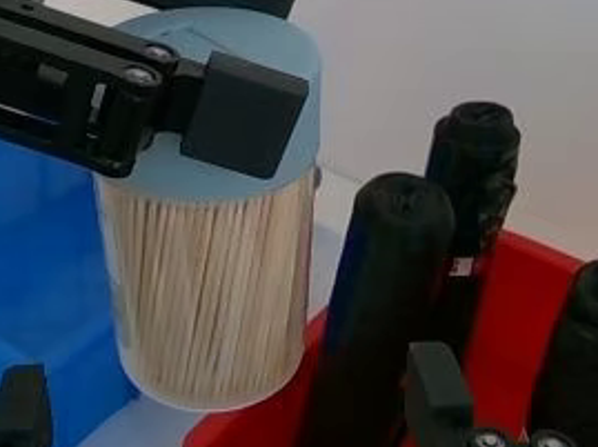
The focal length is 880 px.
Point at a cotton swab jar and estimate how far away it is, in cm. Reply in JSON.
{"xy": [207, 241], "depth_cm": 17.4}
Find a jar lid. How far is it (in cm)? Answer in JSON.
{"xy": [198, 30], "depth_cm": 19.0}
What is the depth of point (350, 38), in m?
0.615
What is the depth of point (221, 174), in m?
0.166
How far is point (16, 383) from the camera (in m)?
0.154
